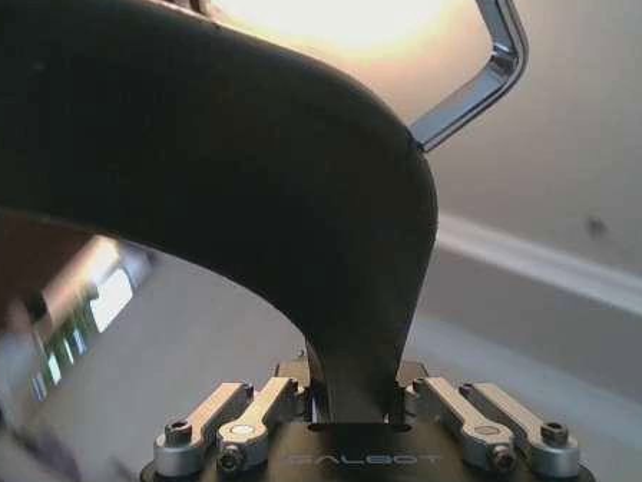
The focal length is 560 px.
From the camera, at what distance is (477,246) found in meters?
2.490

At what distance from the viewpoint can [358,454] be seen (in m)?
0.115

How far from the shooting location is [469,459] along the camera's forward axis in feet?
0.367

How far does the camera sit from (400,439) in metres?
0.121

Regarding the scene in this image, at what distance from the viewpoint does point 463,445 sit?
0.114 meters

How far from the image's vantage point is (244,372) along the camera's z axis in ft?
11.590

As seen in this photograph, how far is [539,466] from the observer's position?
10.7 centimetres

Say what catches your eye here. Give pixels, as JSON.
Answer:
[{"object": "black clothes hanger", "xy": [154, 112]}]
